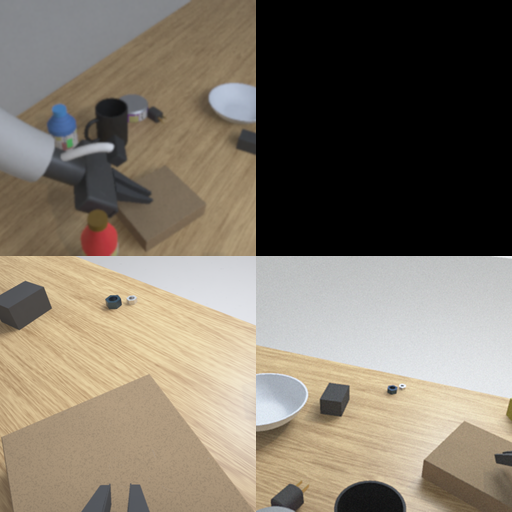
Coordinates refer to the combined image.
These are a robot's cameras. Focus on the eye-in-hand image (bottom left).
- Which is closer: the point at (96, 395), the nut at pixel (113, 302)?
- the point at (96, 395)
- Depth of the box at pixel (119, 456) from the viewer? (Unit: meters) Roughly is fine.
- approx. 0.18 meters
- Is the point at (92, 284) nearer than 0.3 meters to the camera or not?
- no
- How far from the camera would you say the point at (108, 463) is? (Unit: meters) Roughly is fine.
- approx. 0.18 meters
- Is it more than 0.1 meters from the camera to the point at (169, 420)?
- yes
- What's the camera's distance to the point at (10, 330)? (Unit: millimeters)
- approx. 370 millimeters
